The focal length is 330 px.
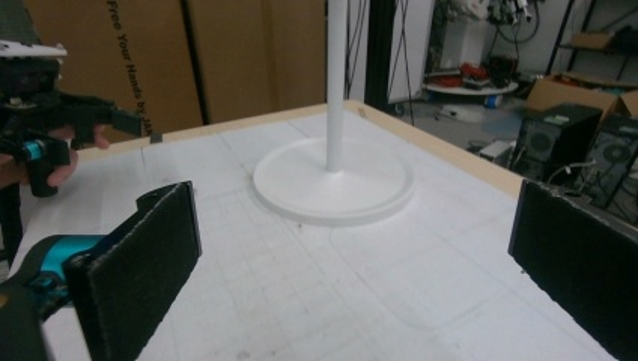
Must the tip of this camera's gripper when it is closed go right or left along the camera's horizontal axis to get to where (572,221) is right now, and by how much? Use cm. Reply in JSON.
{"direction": "right", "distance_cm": 4.8}

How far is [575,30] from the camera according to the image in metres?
2.594

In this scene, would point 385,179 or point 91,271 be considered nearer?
point 91,271

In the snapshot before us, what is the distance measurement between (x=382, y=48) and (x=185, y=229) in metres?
1.353

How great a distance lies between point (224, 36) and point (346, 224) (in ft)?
5.375

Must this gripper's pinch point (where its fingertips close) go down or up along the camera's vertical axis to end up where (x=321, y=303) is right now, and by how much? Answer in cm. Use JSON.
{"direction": "down", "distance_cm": 9.2}

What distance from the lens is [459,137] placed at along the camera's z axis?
216.2 centimetres

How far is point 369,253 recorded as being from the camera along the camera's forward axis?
1.009ft

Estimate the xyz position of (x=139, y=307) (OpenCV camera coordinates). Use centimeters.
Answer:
(-3.6, 2.6, 6.5)

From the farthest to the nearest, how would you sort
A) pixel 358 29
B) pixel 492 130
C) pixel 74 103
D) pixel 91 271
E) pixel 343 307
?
pixel 492 130 → pixel 358 29 → pixel 74 103 → pixel 343 307 → pixel 91 271

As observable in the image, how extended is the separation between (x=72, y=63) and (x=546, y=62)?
3395 mm

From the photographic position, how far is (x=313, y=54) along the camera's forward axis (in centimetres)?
197.6

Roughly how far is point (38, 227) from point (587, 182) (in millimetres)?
1849

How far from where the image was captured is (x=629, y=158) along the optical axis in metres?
1.323

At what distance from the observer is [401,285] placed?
0.902 ft

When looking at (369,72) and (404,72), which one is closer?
(369,72)

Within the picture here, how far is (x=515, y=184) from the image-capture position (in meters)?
0.438

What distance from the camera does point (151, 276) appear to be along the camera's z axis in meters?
0.069

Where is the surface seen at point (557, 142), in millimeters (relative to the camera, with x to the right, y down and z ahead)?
(1016, -161, 1382)

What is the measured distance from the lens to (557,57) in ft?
8.848

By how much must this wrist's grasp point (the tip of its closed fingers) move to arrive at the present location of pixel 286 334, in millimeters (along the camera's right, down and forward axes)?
(-32, 106, 124)

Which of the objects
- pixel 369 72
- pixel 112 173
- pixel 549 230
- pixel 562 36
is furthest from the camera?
pixel 562 36

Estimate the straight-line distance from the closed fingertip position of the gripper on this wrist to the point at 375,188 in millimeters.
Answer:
281

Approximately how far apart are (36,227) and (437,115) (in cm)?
254.9

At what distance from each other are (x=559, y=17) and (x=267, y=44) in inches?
96.93

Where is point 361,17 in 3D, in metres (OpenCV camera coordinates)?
(0.208, -0.783, 1.568)

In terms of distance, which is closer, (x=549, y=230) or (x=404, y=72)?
(x=549, y=230)
